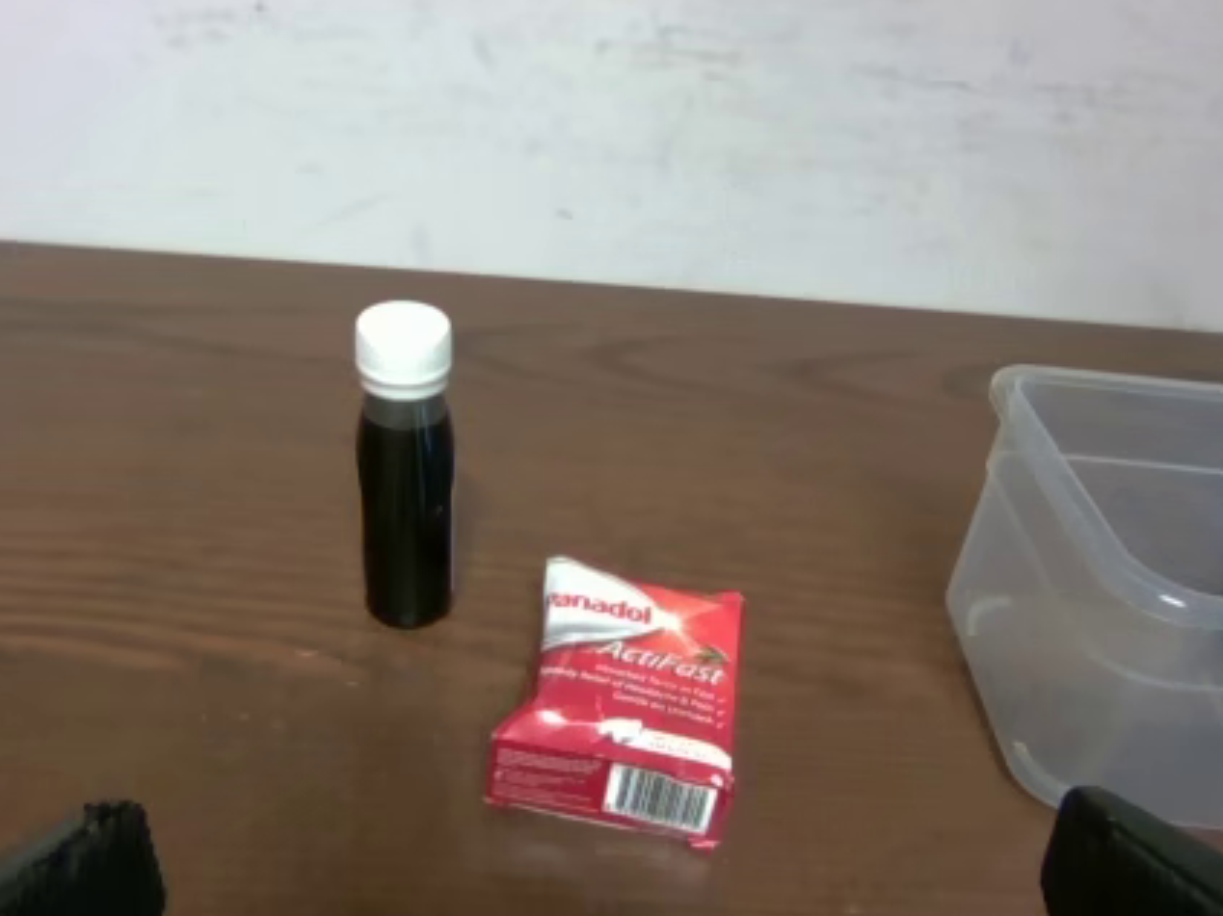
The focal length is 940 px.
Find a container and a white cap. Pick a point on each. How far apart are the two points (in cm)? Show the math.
Container: pixel (1166, 481), depth: about 33.5 cm
White cap: pixel (403, 330), depth: about 28.9 cm
Gap across the image: about 26.9 cm
Depth gap = 33.5 - 28.9 = 4.6 cm
Total distance = sqrt(gap across the image^2 + depth gap^2) = sqrt(26.9^2 + 4.6^2) = 27.3 cm
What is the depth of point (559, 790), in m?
0.276
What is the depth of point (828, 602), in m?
0.373
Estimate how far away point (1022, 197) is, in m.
0.557
